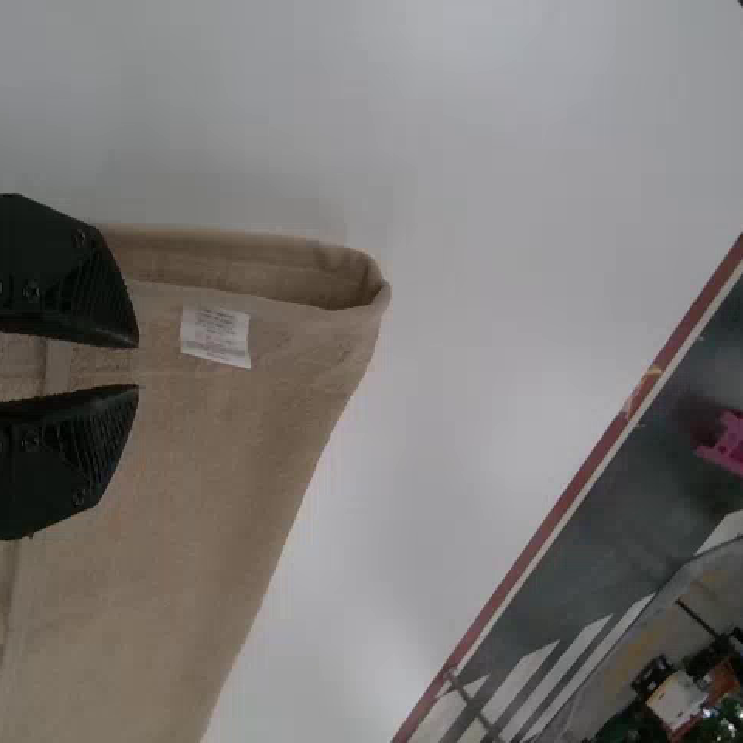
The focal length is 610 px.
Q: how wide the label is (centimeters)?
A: 2.9 cm
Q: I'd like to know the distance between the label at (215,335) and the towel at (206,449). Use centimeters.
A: 7.7 cm
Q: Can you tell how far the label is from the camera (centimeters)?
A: 26.1 cm
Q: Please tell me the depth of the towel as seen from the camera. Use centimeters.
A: 31.2 cm
